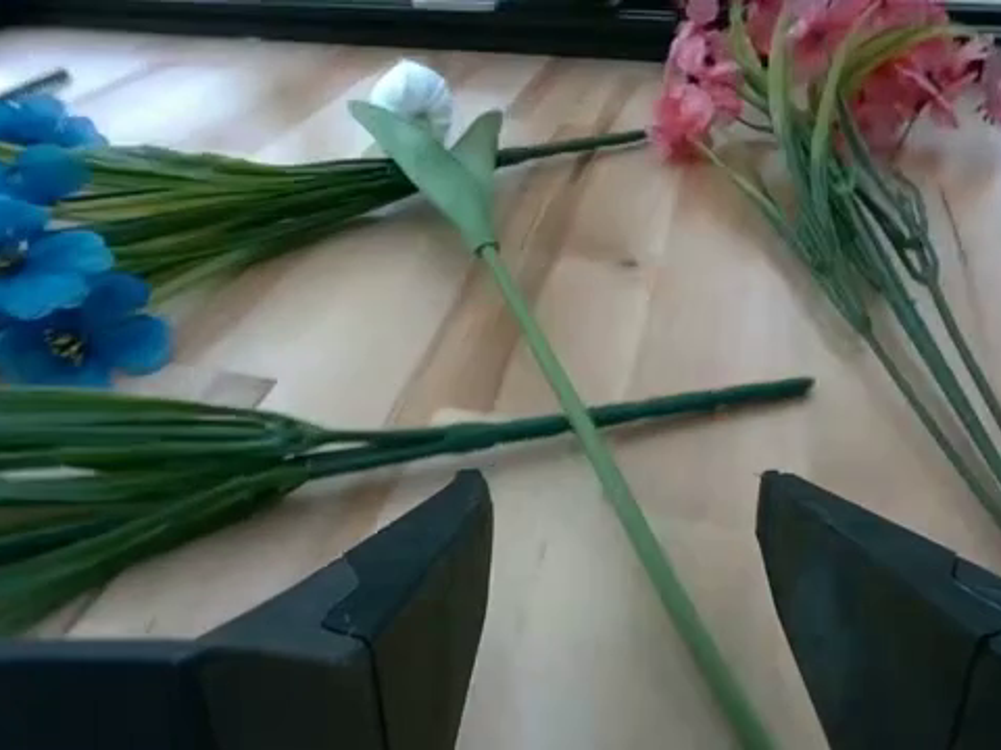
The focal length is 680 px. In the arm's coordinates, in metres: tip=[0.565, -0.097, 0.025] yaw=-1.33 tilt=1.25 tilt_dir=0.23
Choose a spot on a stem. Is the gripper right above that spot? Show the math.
Stem: at (712, 667)
Going straight down, the gripper lands at: (618, 589)
Offset right in the picture: about 0.015 m
Offset up in the picture: about -0.016 m
Picture right, in the arm's axes = (cos(yaw), sin(yaw)) = (cos(-1.33), sin(-1.33)) = (0.238, -0.971)
Picture up, in the arm's axes = (-sin(yaw), cos(yaw)) = (0.971, 0.238)
Move = offset right * picture right + offset up * picture up = 0.015 * (0.238, -0.971) + (-0.016) * (0.971, 0.238) = (-0.012, -0.018) m
Target = tip + move = (0.565, -0.097) + (-0.012, -0.018) = (0.553, -0.115) m
Distance to move = sqrt((-0.012)^2 + (-0.018)^2) = 0.022 m
Lined up (within 0.02 m)? 0.022 >= 0.02, so no
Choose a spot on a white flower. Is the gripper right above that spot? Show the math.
White flower: at (409, 90)
Going straight down, the gripper lands at: (618, 589)
Offset right in the picture: about -0.070 m
Offset up in the picture: about 0.191 m
Picture right, in the arm's axes = (cos(yaw), sin(yaw)) = (cos(-1.33), sin(-1.33)) = (0.238, -0.971)
Picture up, in the arm's axes = (-sin(yaw), cos(yaw)) = (0.971, 0.238)
Move = offset right * picture right + offset up * picture up = -0.070 * (0.238, -0.971) + 0.191 * (0.971, 0.238) = (0.169, 0.113) m
Target = tip + move = (0.565, -0.097) + (0.169, 0.113) = (0.734, 0.016) m
Distance to move = sqrt(0.169^2 + 0.113^2) = 0.203 m
Lined up (within 0.02 m)? 0.203 >= 0.02, so no
